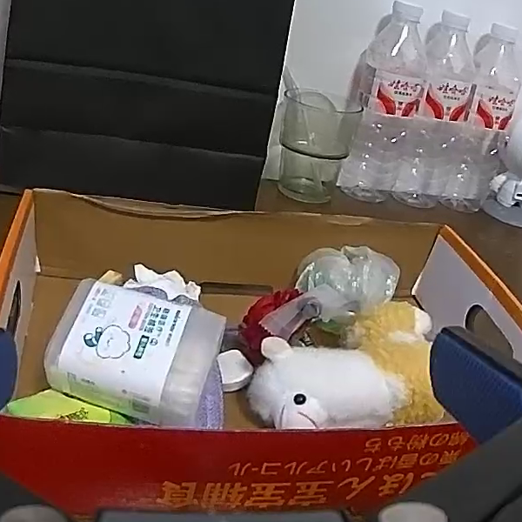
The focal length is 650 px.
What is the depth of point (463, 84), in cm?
68.6
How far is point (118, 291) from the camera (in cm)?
34.7
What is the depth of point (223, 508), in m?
0.288
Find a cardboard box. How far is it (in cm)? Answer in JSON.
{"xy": [90, 467], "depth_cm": 26.3}
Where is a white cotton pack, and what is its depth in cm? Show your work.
Location: (133, 353)
Edge pixels: (59, 323), (208, 375)
Size in the image = sqrt((208 - 59)^2 + (375 - 323)^2) = 158 px
True size: about 8.2 cm
Depth = focal length * true size / size in the image = 650 * 8.2 / 158 = 33.7 cm
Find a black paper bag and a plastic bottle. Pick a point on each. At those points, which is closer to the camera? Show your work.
Black paper bag: at (152, 4), depth: about 56.1 cm
Plastic bottle: at (390, 78), depth: about 67.1 cm
Compare the depths: 56.1 < 67.1
Closer: black paper bag
